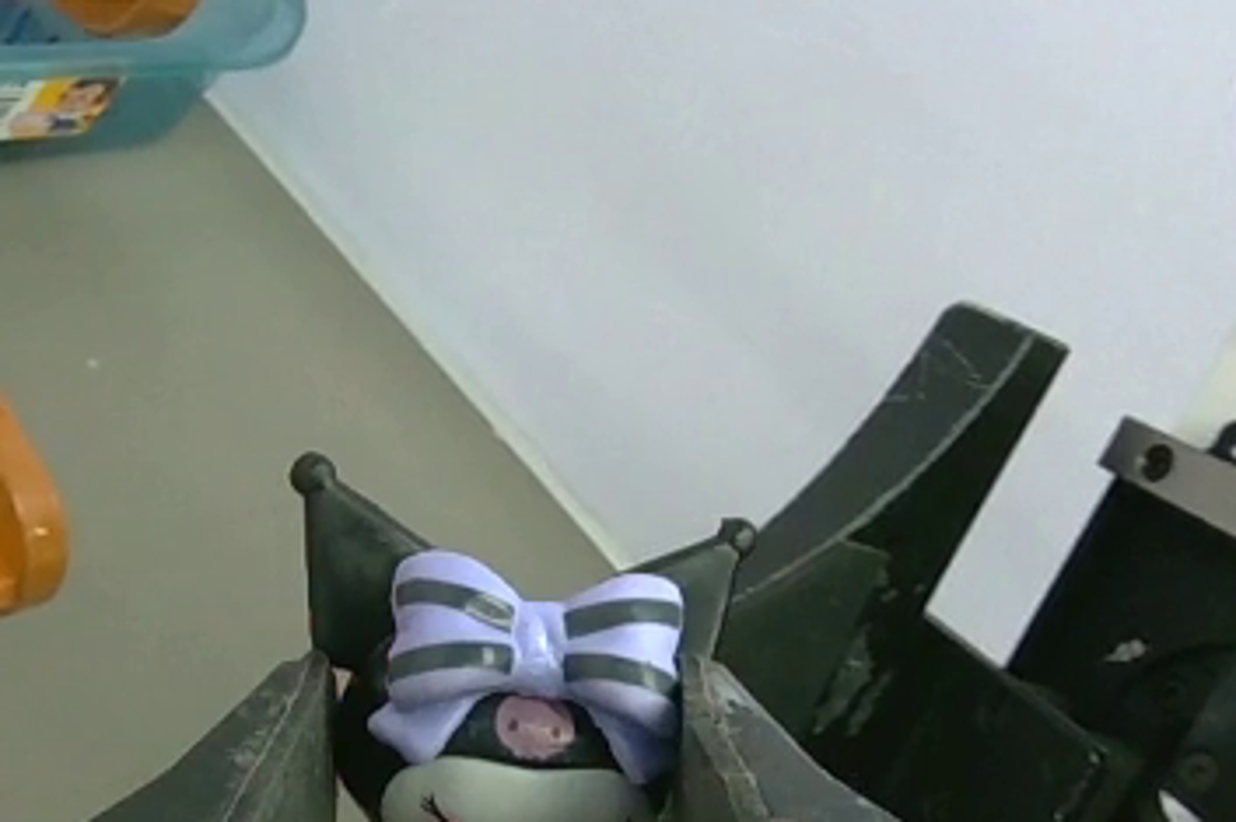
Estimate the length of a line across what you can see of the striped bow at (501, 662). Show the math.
Real span: about 2.8 cm
Opposite edges: (389, 652), (678, 679)
Apparent span = sqrt((678 - 389)^2 + (679 - 652)^2) = 290 px
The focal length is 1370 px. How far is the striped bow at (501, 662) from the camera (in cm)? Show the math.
Distance from the camera = focal length * real span / apparent span = 1370 * 2.8 / 290 = 13.2 cm
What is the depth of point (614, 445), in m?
0.715
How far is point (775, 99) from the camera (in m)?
0.607
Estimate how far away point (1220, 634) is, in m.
0.200
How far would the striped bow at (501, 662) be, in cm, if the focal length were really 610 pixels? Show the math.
Distance from the camera = focal length * real span / apparent span = 610 * 2.8 / 290 = 5.9 cm
